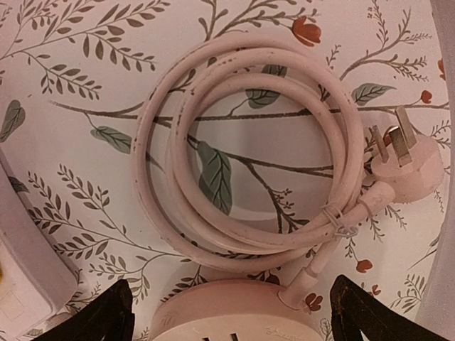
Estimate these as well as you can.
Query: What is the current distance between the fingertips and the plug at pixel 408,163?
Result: ~9.5 centimetres.
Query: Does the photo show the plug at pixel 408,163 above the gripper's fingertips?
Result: Yes.
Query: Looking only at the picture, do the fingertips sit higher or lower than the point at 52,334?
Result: Higher.
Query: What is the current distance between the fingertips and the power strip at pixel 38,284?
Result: ~9.6 centimetres.
